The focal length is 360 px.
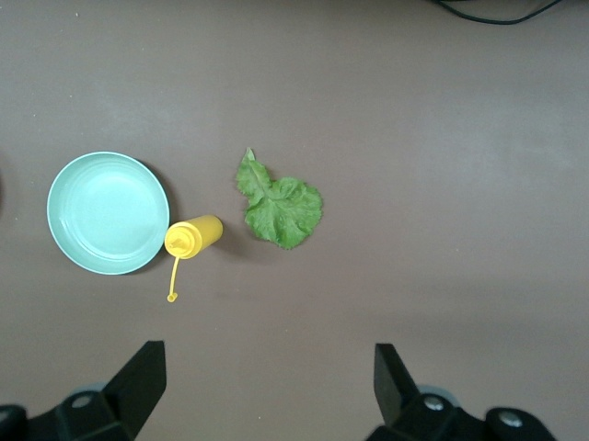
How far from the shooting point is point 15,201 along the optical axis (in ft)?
1.945

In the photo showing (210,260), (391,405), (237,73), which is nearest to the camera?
(391,405)

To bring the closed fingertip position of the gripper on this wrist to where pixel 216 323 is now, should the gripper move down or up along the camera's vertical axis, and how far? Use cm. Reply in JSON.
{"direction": "down", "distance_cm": 11.5}

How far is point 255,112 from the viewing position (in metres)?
0.565

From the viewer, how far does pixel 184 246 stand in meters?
0.438

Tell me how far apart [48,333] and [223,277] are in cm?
32.9

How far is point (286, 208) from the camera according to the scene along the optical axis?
571 mm

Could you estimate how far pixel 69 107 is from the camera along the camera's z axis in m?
0.572

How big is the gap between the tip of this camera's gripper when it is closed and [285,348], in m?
0.473

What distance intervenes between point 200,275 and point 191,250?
17.0cm

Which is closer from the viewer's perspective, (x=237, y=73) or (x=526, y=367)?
(x=237, y=73)

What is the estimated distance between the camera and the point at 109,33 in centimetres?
55.6

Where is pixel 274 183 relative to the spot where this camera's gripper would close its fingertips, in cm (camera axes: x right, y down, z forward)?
(-2.4, -12.2, 40.5)

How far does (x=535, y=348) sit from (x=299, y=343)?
40.1 centimetres

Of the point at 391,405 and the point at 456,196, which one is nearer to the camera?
the point at 391,405

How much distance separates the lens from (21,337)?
62.0 cm

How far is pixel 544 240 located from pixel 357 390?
400 mm

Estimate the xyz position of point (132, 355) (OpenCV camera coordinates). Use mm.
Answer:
(-287, 233, 618)

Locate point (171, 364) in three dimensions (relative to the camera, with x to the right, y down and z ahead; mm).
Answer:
(-219, 249, 619)

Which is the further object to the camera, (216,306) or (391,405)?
(216,306)

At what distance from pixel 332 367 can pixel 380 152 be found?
37.3 centimetres

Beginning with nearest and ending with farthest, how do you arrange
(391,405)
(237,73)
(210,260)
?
(391,405) < (237,73) < (210,260)

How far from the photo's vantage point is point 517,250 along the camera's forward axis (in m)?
0.581

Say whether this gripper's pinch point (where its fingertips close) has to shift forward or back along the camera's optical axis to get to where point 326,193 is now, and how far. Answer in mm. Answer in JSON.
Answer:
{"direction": "forward", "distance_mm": 414}

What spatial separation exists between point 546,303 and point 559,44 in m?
0.413

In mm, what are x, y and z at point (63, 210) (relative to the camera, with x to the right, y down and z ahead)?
(-382, -18, 578)

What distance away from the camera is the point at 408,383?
0.116 metres
